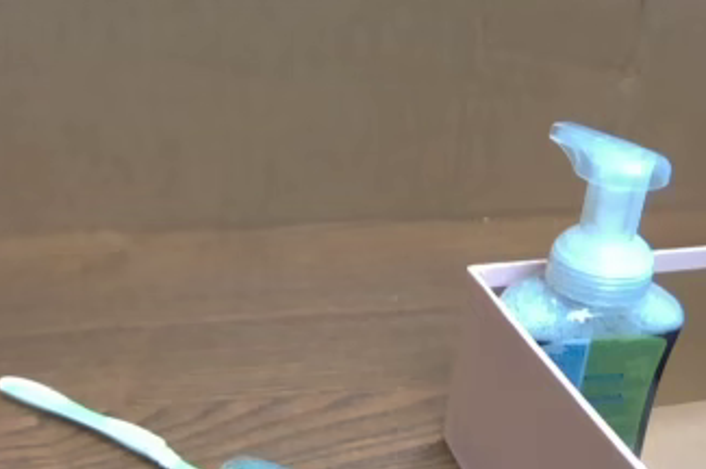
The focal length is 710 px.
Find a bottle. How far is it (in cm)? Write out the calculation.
Pixel: (591, 307)
Opposite edges: (546, 270), (683, 311)
Size in the image = √((683 − 546)² + (311 − 270)²) = 143 px
Real size ≈ 6.5 cm
Depth = focal length × real size / size in the image = 710 × 6.5 / 143 = 32.3 cm
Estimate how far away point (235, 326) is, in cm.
47.5
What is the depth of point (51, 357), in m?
0.437
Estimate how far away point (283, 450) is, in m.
0.369
